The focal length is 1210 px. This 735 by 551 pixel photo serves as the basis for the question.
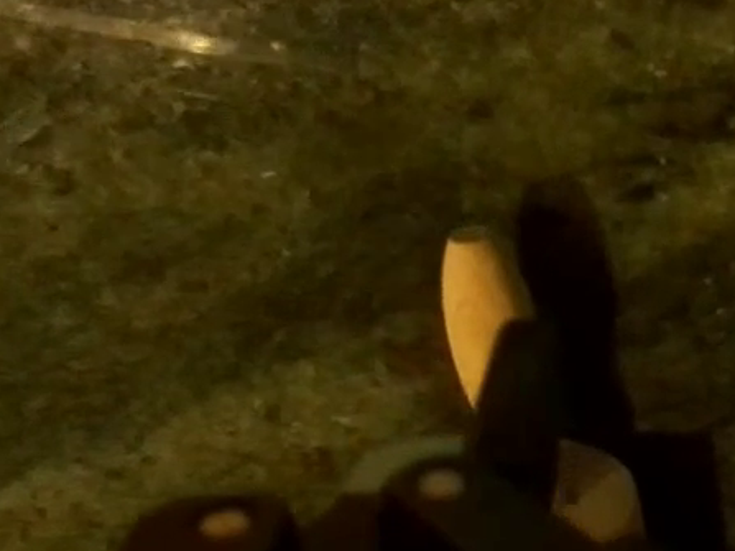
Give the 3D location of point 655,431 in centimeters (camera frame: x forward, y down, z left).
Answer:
(36.3, 4.8, -8.7)

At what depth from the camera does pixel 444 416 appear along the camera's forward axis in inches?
14.93

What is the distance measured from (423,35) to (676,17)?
67mm

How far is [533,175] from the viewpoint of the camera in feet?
1.09

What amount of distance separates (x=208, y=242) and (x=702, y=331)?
0.15 metres

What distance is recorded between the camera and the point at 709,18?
29.9 cm

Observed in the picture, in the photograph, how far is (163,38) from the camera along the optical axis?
34.2 cm

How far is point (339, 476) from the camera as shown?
0.40 m

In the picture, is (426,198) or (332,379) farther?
(332,379)

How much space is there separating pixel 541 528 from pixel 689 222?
0.772 ft

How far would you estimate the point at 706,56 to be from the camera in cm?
30.3

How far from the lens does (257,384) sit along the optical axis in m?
0.39

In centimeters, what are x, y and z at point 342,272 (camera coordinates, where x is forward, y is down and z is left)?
(36.3, -0.1, 0.6)

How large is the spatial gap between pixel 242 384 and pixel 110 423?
4.8cm

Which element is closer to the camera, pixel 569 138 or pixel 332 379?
pixel 569 138

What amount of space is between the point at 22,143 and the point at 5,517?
13.9 cm

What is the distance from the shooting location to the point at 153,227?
1.220ft

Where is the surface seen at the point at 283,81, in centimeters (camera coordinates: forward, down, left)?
(33.9, -5.3, 2.1)

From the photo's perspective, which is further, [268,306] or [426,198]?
[268,306]

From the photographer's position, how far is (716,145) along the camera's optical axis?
12.38 inches
